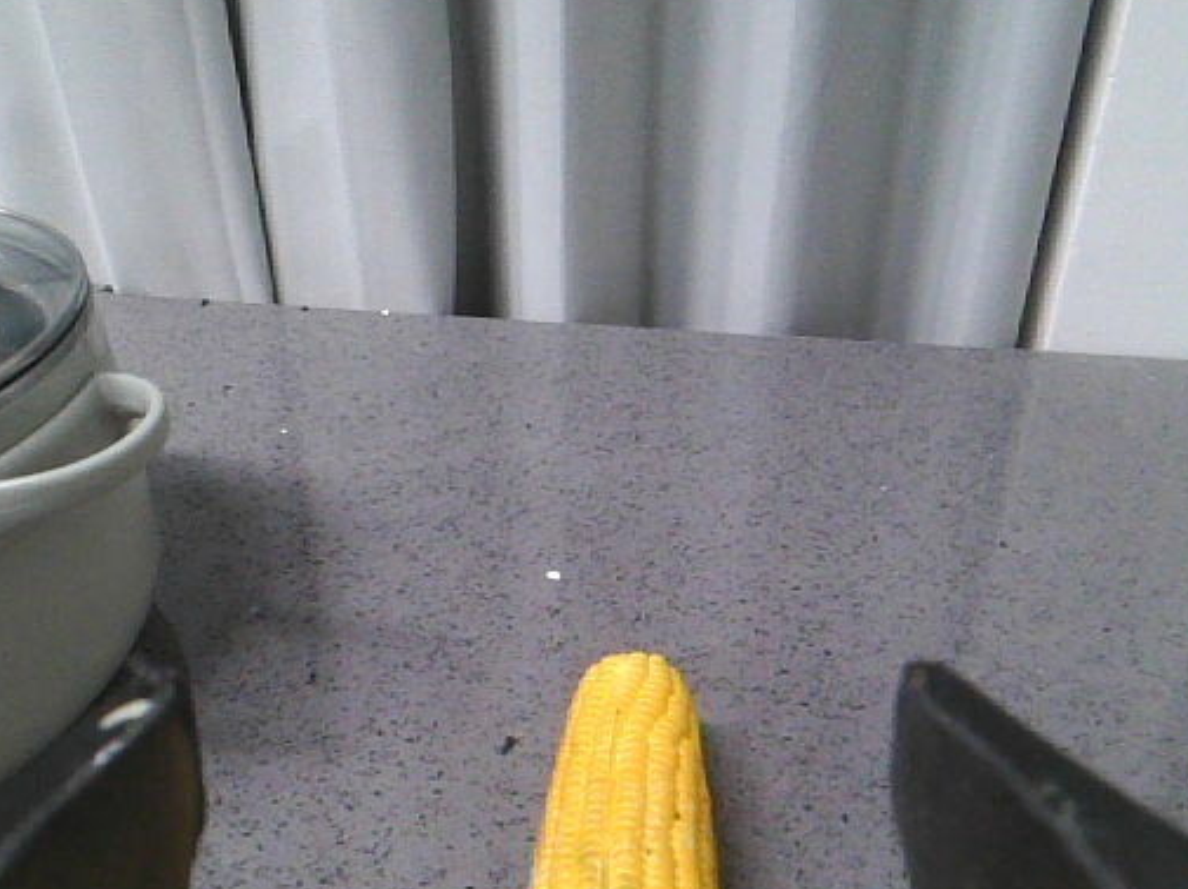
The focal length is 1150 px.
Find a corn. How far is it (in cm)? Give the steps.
Position in the image: (617, 854)
Edges: (537, 834), (716, 834)
Apparent size = 716 − 537 = 179 px
Actual size ≈ 4.9 cm
Depth = focal length × actual size / apparent size = 1150 × 4.9 / 179 = 31.5 cm
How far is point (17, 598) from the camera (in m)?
0.34
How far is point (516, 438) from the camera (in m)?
0.58
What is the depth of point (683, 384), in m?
0.63
